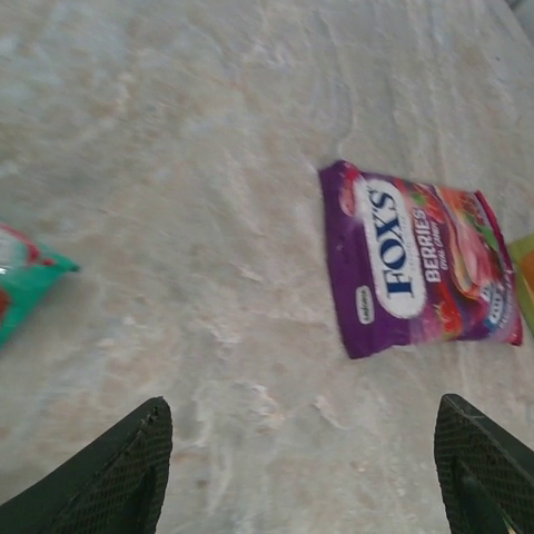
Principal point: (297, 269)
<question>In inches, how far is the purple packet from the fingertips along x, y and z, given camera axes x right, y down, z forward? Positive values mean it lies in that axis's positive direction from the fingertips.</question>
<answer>3.1, -1.2, 7.4</answer>
